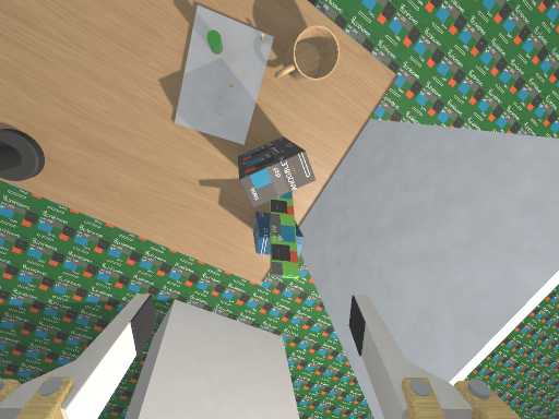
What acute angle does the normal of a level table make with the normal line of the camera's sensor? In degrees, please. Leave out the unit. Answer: 23
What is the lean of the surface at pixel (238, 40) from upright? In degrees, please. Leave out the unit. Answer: 90
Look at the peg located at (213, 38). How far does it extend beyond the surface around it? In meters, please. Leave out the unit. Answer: 0.069
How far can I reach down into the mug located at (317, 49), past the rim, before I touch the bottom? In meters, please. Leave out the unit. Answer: 0.089
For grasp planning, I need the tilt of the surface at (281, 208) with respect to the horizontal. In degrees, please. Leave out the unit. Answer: 58
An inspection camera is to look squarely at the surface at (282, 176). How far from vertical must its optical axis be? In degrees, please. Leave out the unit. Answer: 0
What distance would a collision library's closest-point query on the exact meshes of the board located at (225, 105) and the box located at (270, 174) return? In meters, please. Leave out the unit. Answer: 0.016
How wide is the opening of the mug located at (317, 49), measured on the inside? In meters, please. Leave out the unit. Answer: 0.070
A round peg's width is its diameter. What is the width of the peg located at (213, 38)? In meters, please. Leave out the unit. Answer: 0.021
